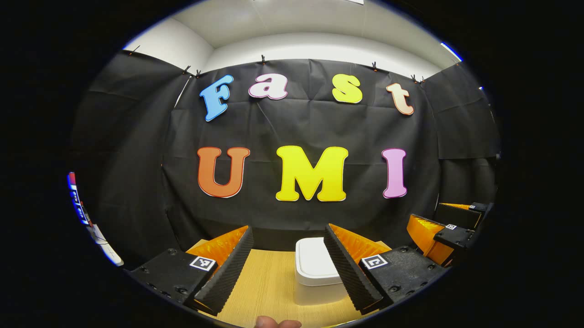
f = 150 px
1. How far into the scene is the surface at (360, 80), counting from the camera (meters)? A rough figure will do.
The distance from the camera to the surface at (360, 80) is 0.61 meters.
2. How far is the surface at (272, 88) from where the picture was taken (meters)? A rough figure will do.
The z-distance from the camera to the surface at (272, 88) is 0.61 meters.
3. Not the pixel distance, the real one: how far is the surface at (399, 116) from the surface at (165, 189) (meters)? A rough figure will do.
The distance separating the surface at (399, 116) and the surface at (165, 189) is roughly 1.37 meters.
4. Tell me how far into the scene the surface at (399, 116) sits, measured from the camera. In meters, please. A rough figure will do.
Along the camera's viewing axis, the surface at (399, 116) is 0.60 meters out.
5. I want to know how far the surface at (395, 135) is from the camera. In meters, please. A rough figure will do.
Measured from the camera, the surface at (395, 135) is 0.59 meters away.
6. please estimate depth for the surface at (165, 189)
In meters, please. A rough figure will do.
From where the picture was taken, the surface at (165, 189) is about 0.57 meters away.
